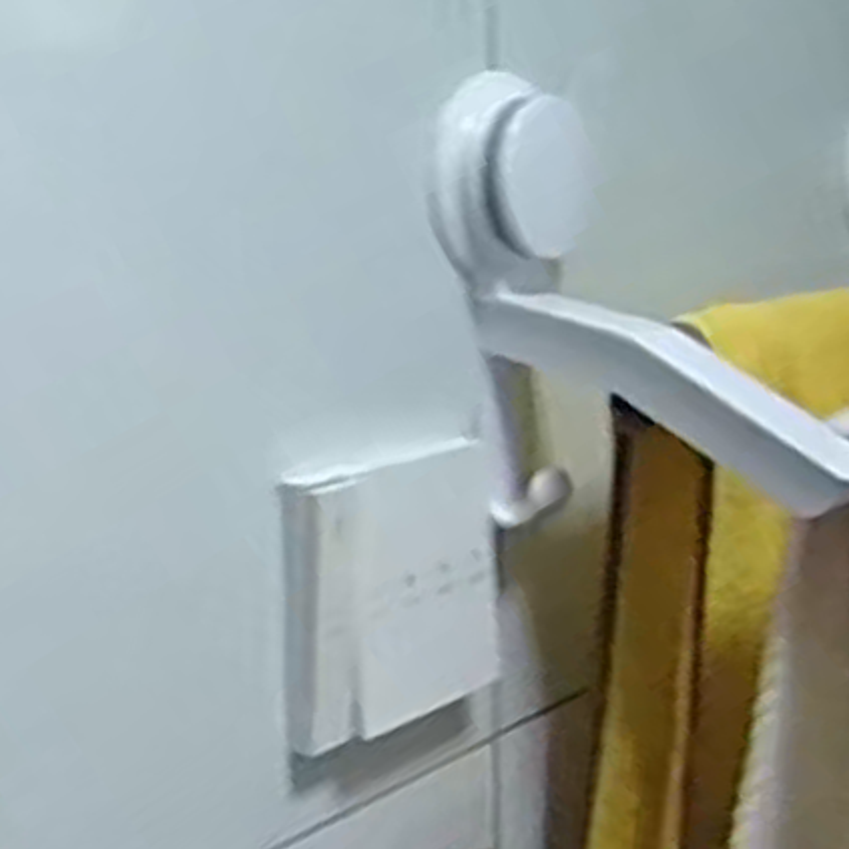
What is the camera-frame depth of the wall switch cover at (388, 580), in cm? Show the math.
Edge pixels: (384, 457), (384, 737)
True size across the line of sight ≈ 9.3 cm
Size in the image = 737 − 457 = 280 px
Focal length ≈ 1460 px
Distance from the camera = focal length × true size / size in the image = 1460 × 9.3 / 280 = 48.5 cm
